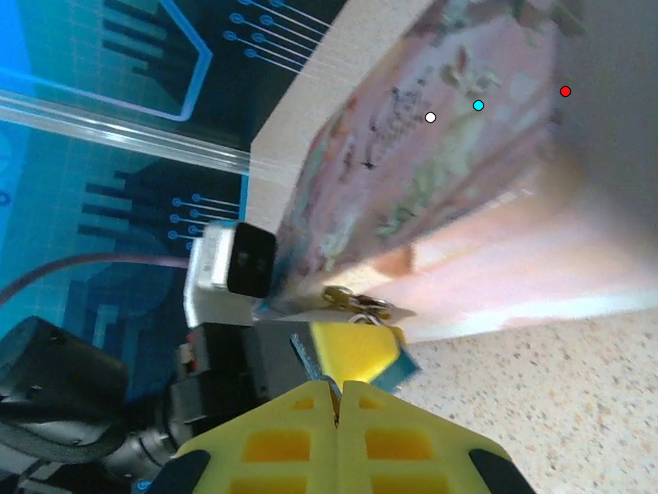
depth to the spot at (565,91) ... 0.118 m.
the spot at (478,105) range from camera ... 0.150 m.
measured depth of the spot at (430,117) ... 0.182 m.
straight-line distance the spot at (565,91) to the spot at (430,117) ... 0.069 m.
